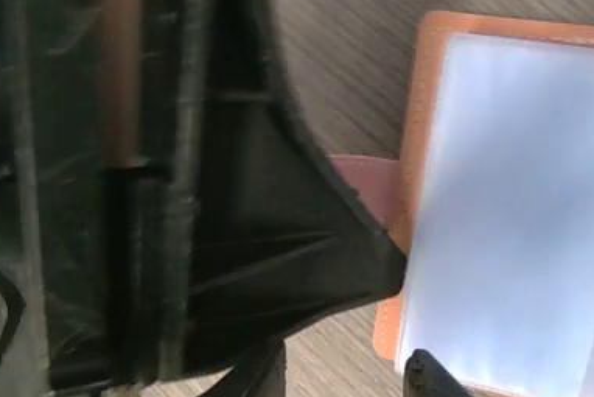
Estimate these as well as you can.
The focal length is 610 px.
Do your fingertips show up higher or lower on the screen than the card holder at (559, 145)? lower
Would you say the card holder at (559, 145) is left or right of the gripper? right
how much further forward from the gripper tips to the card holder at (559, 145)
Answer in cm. 4.1
